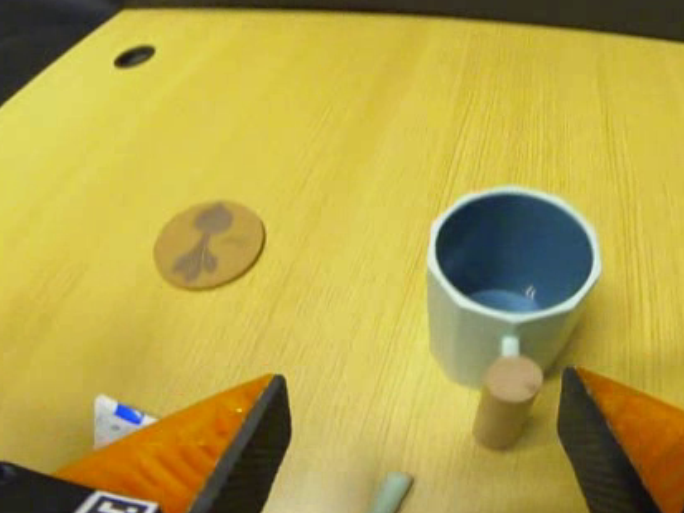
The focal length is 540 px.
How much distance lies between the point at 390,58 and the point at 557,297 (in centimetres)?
36.2

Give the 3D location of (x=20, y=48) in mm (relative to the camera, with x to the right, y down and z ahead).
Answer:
(-473, -294, 598)

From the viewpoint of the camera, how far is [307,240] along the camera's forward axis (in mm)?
377

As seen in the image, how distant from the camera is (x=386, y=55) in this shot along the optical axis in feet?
1.705

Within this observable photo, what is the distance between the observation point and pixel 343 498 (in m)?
0.261

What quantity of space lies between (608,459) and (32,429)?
0.351 metres

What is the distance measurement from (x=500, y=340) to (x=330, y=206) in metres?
0.206

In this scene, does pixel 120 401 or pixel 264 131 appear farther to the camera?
pixel 264 131

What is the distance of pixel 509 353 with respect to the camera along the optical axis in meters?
0.215

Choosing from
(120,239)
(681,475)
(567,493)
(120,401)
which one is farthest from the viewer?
(120,239)

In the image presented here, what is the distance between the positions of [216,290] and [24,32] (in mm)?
548

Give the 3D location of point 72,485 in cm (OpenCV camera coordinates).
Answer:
(-5.7, 5.6, 8.9)

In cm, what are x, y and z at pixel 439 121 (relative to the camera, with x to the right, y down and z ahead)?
(8.4, -13.2, 44.0)

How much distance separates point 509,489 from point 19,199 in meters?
0.485

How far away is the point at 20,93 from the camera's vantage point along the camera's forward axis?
1.938ft

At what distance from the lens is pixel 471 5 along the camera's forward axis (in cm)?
51.9

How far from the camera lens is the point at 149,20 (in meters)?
0.671

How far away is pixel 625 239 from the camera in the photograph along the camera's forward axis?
1.087 feet

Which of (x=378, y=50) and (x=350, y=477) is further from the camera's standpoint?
(x=378, y=50)

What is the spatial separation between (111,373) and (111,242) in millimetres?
127

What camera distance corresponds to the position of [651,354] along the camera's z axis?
10.88 inches

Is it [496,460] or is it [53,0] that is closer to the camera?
[496,460]

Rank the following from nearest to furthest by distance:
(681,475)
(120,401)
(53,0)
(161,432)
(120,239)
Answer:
(681,475) < (161,432) < (120,401) < (120,239) < (53,0)
